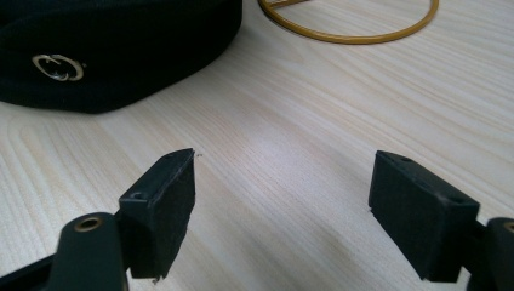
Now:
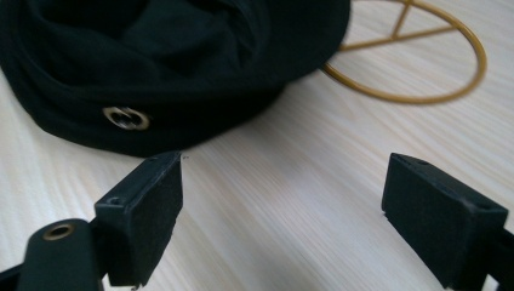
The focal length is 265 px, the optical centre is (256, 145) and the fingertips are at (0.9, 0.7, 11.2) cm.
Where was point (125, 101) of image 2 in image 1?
[52, 44]
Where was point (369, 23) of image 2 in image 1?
out of view
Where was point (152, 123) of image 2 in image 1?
[85, 71]
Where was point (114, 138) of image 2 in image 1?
[51, 94]
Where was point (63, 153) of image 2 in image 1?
[5, 117]
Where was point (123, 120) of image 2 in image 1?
[54, 70]
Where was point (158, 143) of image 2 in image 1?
[98, 96]
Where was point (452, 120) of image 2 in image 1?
[406, 56]
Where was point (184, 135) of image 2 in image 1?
[127, 86]
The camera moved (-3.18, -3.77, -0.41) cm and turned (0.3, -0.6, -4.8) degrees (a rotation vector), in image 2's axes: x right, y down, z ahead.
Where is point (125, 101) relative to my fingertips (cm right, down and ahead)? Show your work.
Match in image 1: (52, 44)
Lens distortion: small
Without the rotation = (52, 44) rotated by (-0.3, 0.6, 4.8) degrees = (66, 30)
Disparity in y = 30 - 101 = -71 px
Pixels from centre = 30 - 145 = -115 px
Depth = (focal length × move down - pixels from centre × move ahead) / disparity = (265 × (-3.77) - (-115) × (-0.41)) / (-71) = (-999.05 - 47.15) / (-71) = -1046.2 / (-71) = 14.7 cm
Right of the camera = (x - centre x) × depth / focal length = (125 - 256) × 14.7 / 265 = -7.3 cm
Down from the camera = (y - centre y) × depth / focal length = (101 - 145) × 14.7 / 265 = -2.4 cm
Offset = (right, down, depth) - fingertips = (-7.3, -2.4, 14.7) - (0.9, 0.7, 11.2) = (-8.2, -3.1, 3.5) cm
If I closed now, would that point be between the fingertips? no
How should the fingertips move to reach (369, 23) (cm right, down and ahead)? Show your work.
Match in image 1: out of view, so can't triangulate
Depth by eye ≈ 26.5 cm
Right of the camera = (x - centre x) × depth / focal length = (369 - 256) × 26.5 / 265 = 11.3 cm
Down from the camera = (y - centre y) × depth / focal length = (23 - 145) × 26.5 / 265 = -12.2 cm
Offset = (right, down, depth) - fingertips = (11.3, -12.2, 26.5) - (0.9, 0.7, 11.2) = (10.4, -12.9, 15.3) cm
If I closed now, would that point be between the fingertips? no
